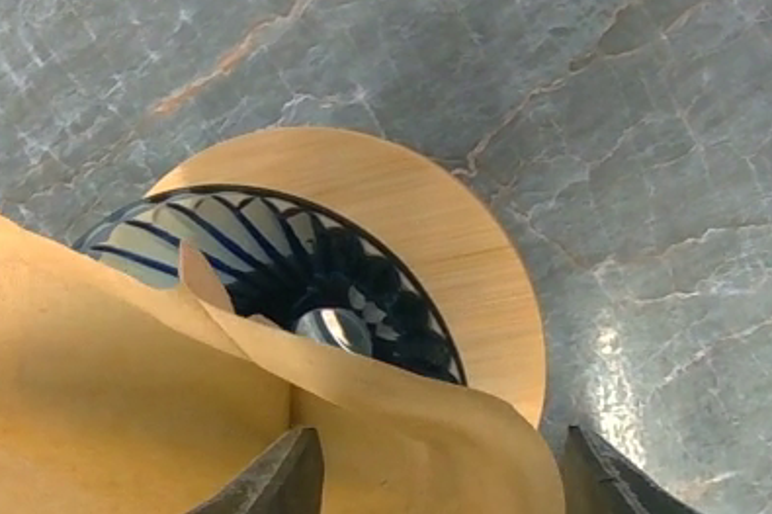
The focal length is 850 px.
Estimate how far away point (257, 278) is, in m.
0.182
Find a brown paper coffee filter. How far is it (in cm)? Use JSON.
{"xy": [55, 399], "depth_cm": 15.7}
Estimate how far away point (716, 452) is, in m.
0.354
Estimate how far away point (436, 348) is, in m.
0.163
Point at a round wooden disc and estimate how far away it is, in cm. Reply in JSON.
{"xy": [366, 178], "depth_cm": 20.5}
